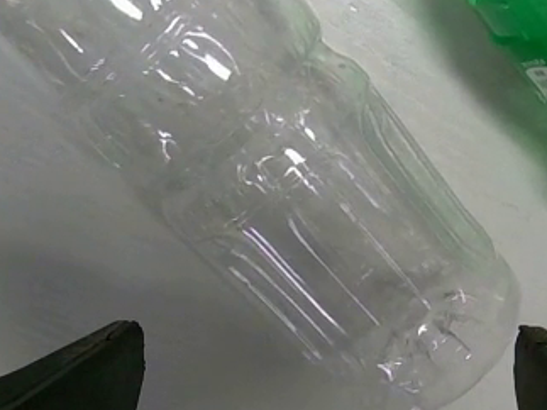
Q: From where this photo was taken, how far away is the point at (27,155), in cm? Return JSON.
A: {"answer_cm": 20.9}
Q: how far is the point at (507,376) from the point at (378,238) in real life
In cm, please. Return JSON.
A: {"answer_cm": 7.9}
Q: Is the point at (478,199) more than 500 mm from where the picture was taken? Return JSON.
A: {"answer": false}
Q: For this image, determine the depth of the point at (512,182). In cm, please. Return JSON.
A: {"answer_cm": 21.7}
